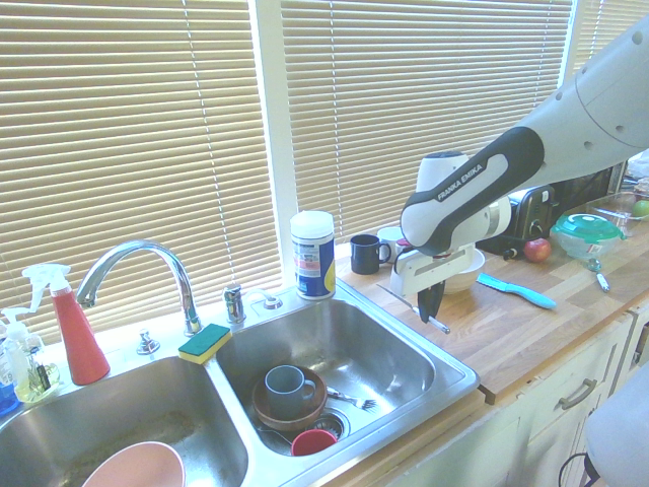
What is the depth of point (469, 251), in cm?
81.3
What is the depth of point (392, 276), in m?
0.753
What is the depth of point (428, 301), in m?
0.810
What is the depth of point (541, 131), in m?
0.446
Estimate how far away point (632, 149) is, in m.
0.413
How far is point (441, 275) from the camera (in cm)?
79.1
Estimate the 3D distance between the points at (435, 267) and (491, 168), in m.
0.317
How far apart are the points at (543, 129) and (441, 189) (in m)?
0.146
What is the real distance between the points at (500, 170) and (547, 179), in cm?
5.2
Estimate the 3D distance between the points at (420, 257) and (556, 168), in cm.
31.9
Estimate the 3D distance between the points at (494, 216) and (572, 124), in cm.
21.1
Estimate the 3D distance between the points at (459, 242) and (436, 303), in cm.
24.9
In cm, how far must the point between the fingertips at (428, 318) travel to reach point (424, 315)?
2.0
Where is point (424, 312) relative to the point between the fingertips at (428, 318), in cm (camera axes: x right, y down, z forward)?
-1.3, -1.4, -1.7
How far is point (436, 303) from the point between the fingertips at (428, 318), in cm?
4.1
